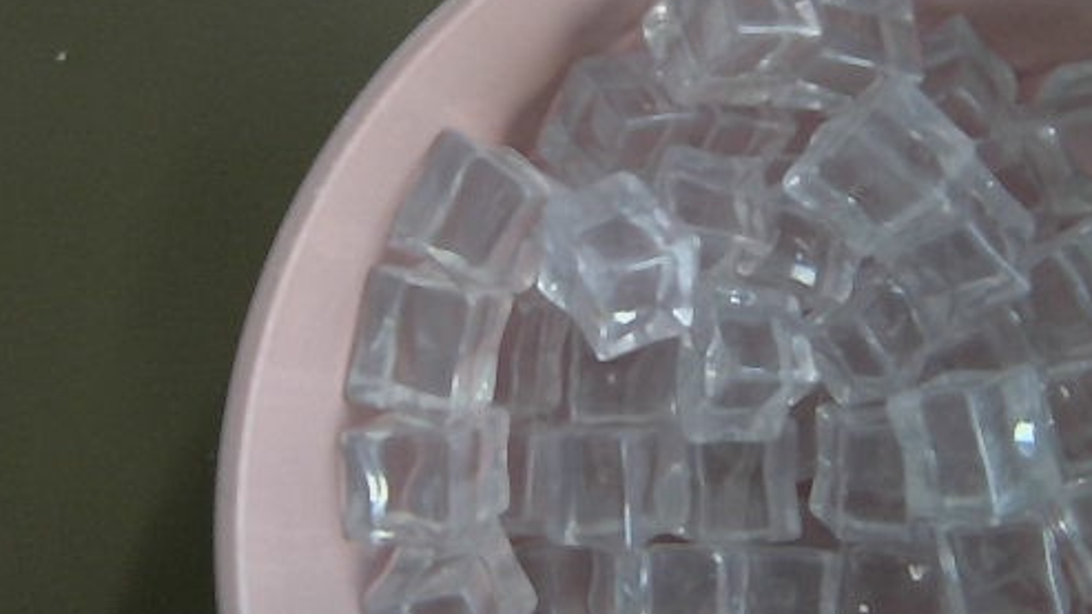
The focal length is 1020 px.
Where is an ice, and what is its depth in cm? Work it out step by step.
Position in the image: (621, 264)
Endpoints: (558, 195), (680, 333)
Apparent span = sqrt((680 - 558)^2 + (333 - 195)^2) = 184 px
Physical span ≈ 3.4 cm
Distance from the camera = focal length * physical span / apparent span = 1020 * 3.4 / 184 = 18.8 cm
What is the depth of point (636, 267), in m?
0.186
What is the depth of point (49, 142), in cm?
23.5
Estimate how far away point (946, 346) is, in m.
0.198
